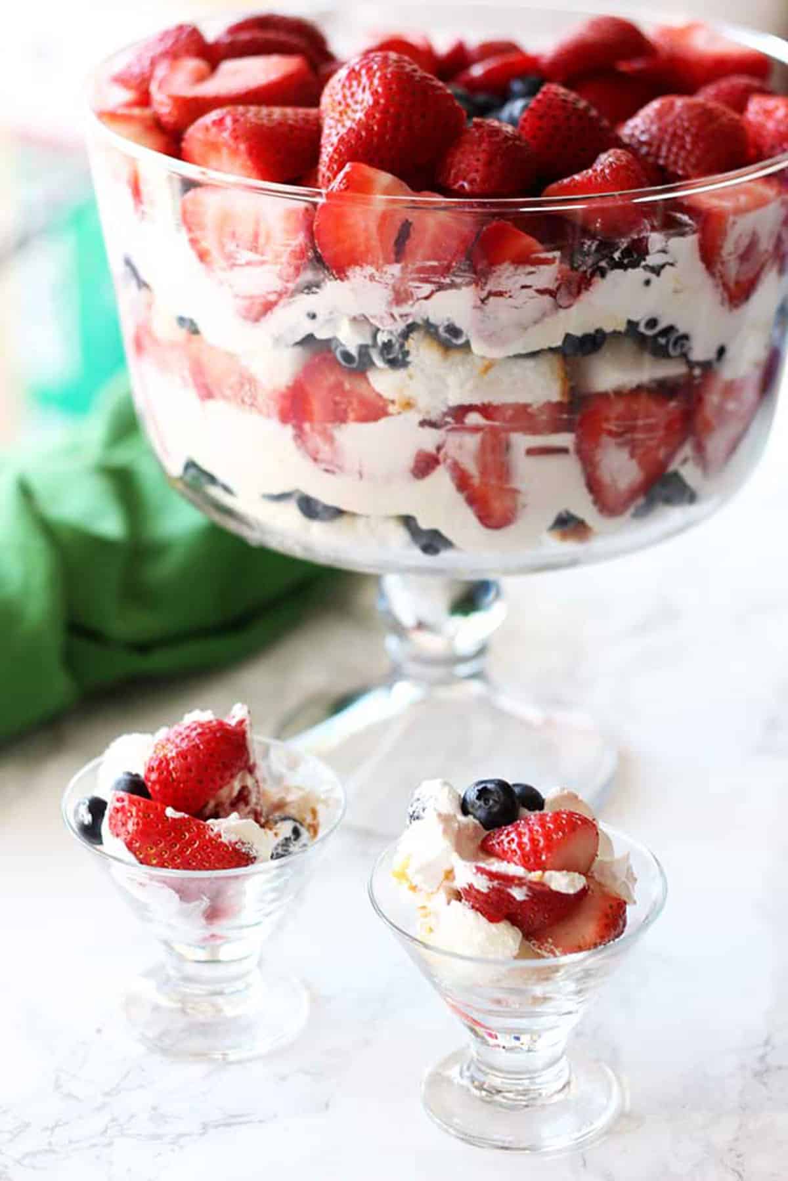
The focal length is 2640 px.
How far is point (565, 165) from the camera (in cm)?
73.2
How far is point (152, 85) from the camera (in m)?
0.77
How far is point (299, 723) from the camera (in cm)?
87.5
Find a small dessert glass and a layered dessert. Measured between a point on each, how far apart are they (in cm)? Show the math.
Small dessert glass: pixel (217, 932), depth ≈ 69.6 cm
Layered dessert: pixel (202, 797), depth ≈ 69.2 cm
Difference across the image ≈ 3.6 cm
Depth difference = 69.6 − 69.2 = 0.4 cm
Total distance = √(difference across the image² + depth difference²) = √(3.6² + 0.4²) = 3.6 cm
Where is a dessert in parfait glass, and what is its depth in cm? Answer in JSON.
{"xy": [515, 950], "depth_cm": 64.7}
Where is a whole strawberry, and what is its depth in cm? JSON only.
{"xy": [387, 118], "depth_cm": 70.6}
